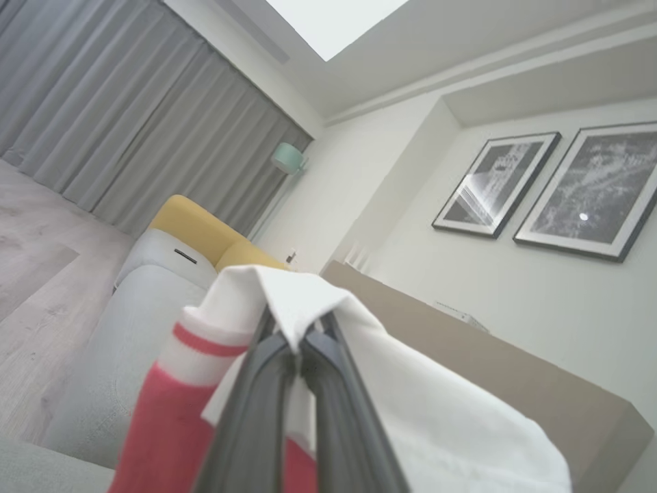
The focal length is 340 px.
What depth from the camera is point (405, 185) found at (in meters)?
2.282

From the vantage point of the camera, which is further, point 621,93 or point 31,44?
point 31,44

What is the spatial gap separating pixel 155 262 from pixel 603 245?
182.1 cm

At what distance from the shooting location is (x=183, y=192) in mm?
3440

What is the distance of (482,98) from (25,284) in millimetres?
2571

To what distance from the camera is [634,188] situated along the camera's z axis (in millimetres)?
1299

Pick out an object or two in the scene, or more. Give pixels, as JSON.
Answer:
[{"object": "white sleeve", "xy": [295, 309]}]

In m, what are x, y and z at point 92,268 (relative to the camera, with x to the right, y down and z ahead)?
(-1.425, 0.128, 1.871)

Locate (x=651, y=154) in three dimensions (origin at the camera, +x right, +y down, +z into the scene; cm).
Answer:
(120.7, -34.4, 132.5)

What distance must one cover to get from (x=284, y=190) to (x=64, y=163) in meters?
2.153

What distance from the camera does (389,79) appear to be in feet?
9.455

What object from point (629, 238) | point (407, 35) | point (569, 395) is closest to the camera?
point (569, 395)

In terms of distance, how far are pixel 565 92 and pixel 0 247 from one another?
282.8cm

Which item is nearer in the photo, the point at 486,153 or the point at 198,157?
the point at 486,153

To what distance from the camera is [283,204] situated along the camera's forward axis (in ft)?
11.356

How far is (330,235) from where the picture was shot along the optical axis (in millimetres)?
2282

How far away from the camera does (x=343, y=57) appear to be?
2944 mm

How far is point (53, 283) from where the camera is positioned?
1.401 metres
